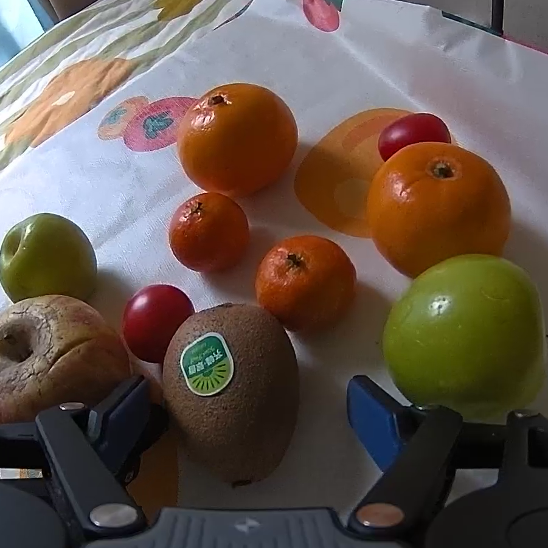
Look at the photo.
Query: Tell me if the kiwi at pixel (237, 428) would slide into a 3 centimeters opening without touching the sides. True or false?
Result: false
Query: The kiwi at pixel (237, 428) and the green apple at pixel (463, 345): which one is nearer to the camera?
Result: the green apple
